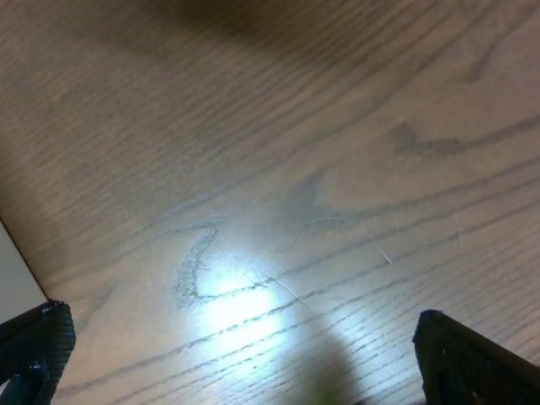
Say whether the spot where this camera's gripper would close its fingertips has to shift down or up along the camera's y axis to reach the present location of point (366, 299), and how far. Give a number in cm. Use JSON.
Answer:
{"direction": "down", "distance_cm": 3.1}

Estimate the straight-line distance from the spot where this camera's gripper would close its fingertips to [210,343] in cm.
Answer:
17.7

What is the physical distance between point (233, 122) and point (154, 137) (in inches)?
1.97

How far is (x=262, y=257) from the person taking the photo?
24.2cm

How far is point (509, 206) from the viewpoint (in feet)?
0.787

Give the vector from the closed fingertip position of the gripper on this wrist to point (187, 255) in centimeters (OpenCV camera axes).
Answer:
(-4.7, 0.1, 14.5)

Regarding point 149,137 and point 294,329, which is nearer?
point 149,137

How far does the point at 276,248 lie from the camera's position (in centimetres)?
24.1

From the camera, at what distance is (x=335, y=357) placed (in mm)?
261

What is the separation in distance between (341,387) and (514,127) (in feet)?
0.673

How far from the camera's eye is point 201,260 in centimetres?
24.1

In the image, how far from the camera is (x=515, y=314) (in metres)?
0.257

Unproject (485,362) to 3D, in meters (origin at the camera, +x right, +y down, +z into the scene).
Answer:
(0.040, 0.030, 0.072)

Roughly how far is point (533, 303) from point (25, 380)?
0.292 m

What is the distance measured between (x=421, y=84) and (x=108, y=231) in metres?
0.215

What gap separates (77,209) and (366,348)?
0.716ft

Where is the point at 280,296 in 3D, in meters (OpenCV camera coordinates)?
(0.007, 0.064, 0.249)

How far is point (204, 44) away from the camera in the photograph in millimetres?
210

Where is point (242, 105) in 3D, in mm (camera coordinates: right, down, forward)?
(-17, -59, 219)

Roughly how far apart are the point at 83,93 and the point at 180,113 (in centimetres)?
6.1

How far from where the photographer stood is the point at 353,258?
0.801 feet

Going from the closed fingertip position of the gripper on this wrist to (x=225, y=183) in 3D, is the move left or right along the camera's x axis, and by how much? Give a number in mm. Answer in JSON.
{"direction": "left", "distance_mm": 21}

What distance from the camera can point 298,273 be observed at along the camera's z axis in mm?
245

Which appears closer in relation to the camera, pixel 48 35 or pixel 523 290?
pixel 48 35

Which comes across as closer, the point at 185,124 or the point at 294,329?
the point at 185,124
